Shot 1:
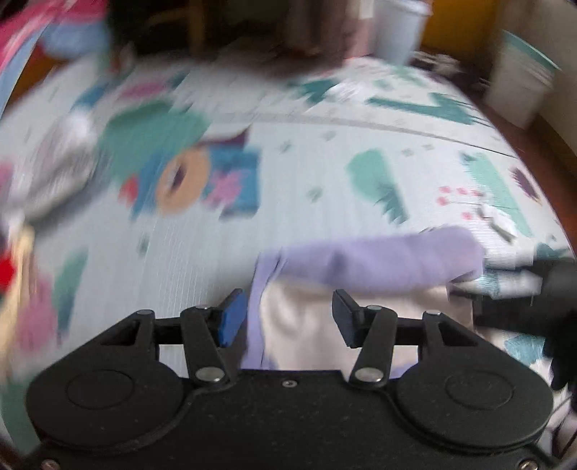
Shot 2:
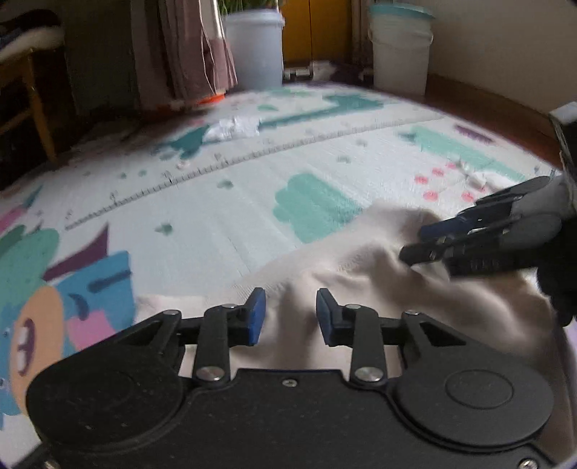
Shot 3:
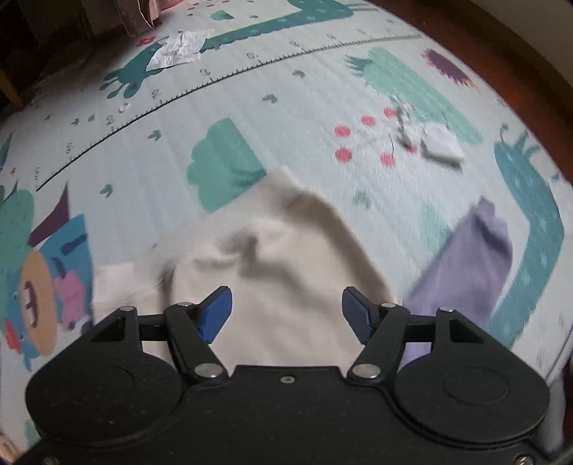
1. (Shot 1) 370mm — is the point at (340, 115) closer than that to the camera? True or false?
False
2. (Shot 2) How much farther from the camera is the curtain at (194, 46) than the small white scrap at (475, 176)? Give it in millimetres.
63mm
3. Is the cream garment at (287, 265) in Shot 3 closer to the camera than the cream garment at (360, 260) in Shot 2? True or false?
False
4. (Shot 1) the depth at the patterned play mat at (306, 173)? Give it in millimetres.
498mm
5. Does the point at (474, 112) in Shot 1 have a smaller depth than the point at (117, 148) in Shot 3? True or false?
False
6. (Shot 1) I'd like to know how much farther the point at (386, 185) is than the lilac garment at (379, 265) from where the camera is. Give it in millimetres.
150mm
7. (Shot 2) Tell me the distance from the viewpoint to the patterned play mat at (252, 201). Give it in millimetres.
334mm
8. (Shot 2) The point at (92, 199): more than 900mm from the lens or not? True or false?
False
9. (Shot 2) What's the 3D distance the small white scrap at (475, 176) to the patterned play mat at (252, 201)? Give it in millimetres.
368mm
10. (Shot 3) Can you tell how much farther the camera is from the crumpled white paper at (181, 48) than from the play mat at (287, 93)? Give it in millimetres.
65mm
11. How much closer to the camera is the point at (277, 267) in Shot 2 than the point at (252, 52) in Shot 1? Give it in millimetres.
656mm
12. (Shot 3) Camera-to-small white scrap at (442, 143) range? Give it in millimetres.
359mm
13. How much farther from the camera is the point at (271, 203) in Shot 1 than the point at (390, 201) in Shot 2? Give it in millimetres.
178mm
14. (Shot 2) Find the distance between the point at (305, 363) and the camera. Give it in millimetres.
149mm
